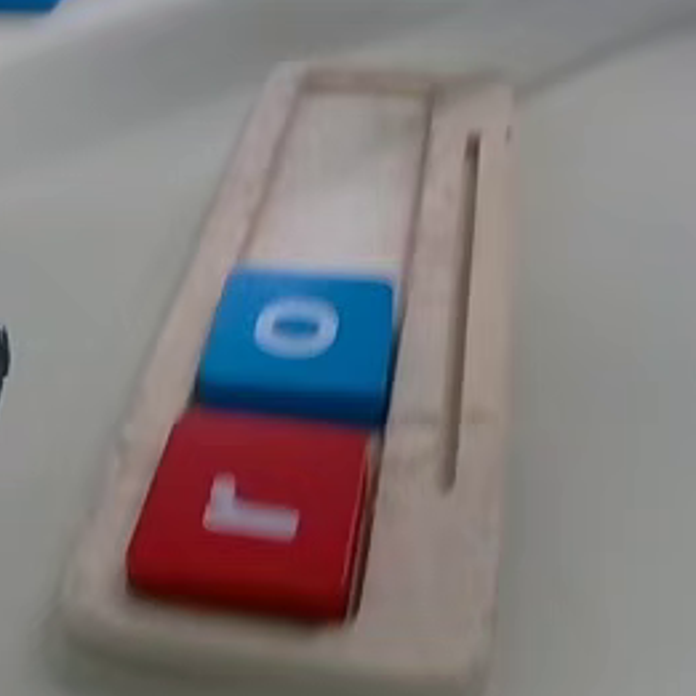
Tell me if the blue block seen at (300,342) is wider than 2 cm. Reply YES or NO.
YES

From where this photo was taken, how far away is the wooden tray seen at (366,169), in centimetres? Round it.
23

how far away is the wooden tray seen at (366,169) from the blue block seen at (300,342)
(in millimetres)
67

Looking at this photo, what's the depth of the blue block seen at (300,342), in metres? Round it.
0.17

